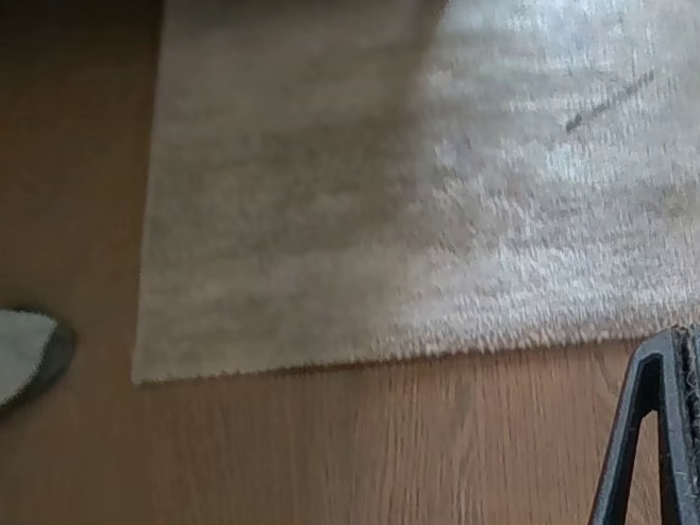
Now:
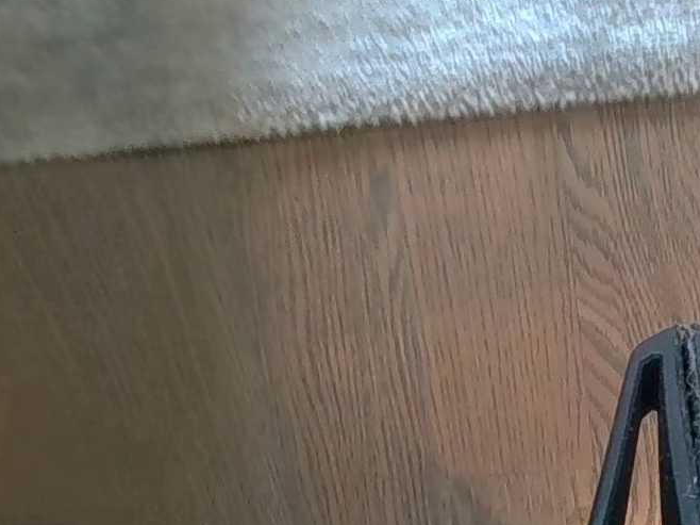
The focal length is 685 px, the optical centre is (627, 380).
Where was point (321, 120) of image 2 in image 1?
[427, 349]
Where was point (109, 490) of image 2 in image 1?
out of view
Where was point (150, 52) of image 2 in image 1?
[320, 306]
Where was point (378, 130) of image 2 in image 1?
[466, 356]
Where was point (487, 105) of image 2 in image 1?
[545, 340]
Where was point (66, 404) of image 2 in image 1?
out of view
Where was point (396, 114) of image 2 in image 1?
[480, 345]
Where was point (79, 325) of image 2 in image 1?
[213, 497]
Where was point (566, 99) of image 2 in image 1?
[602, 336]
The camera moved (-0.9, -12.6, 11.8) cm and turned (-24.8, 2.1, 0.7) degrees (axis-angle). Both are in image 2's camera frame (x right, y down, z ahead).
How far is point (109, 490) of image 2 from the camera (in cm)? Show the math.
In image 1: out of view, so can't triangulate
Depth by eye ~ 55.7 cm
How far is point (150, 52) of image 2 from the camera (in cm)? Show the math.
In image 1: (320, 306)
Lens distortion: small
Without the rotation = (320, 306) rotated by (24.8, -2.1, -0.7) degrees = (234, -31)
Shift in x = 234 - 150 = 84 px
Pixels from centre = 234 - 627 = -393 px
Depth = (focal length * move right - pixels from centre * move ahead) / shift = (685 * (-0.9) - (-393) * 11.8) / 84 = (-616.5 - (-4637.4)) / 84 = 4020.9 / 84 = 47.9 cm
